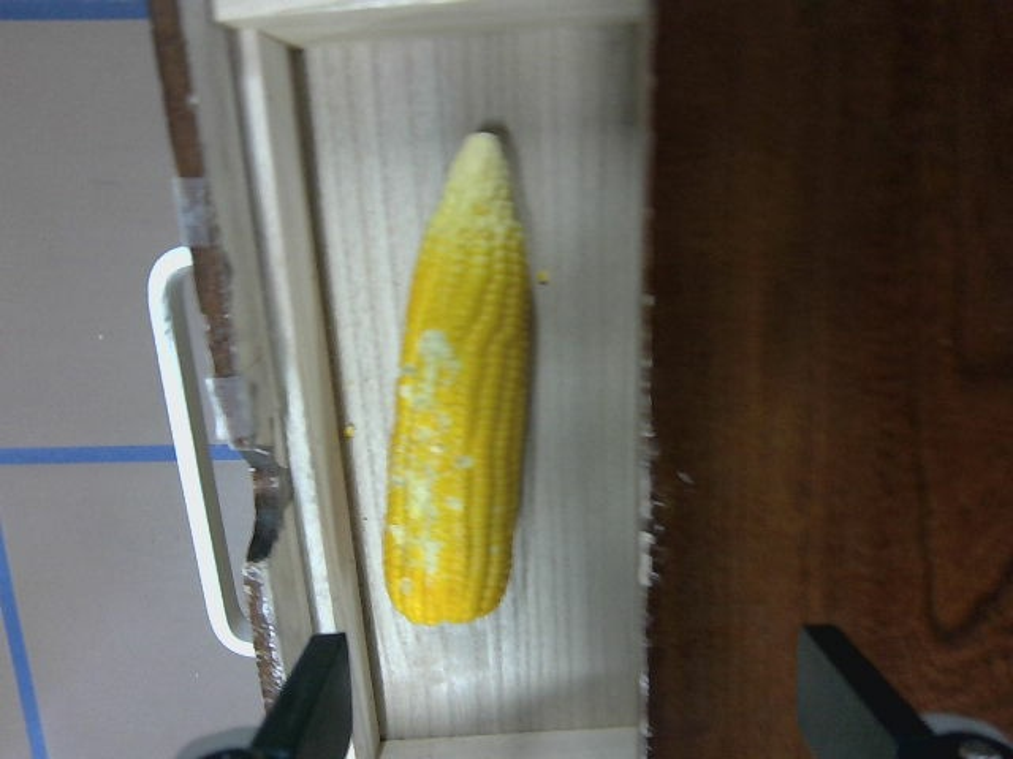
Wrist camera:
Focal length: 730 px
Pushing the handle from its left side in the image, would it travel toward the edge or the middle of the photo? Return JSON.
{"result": "the middle"}
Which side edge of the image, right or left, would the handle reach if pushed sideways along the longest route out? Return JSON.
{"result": "right"}
